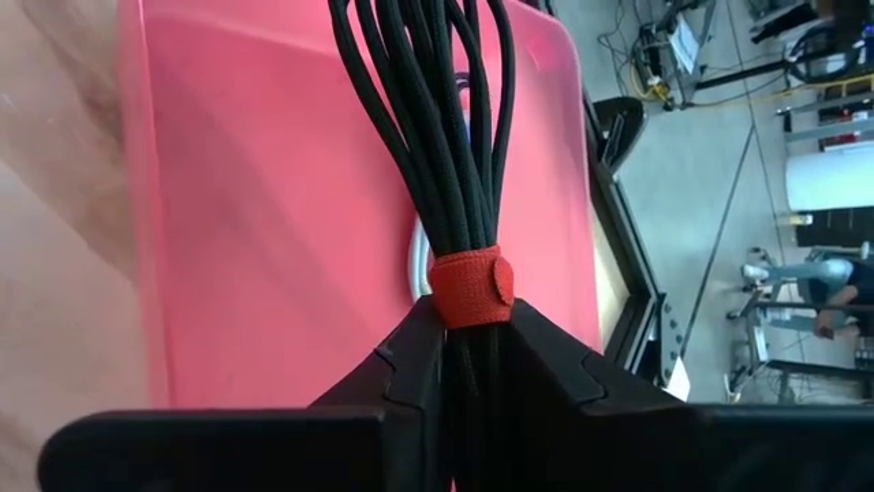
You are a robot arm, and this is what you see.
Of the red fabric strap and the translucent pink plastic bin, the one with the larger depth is the translucent pink plastic bin.
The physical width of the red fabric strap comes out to 1.6 cm.
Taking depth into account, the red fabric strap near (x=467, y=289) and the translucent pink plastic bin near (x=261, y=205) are 11.8 cm apart.
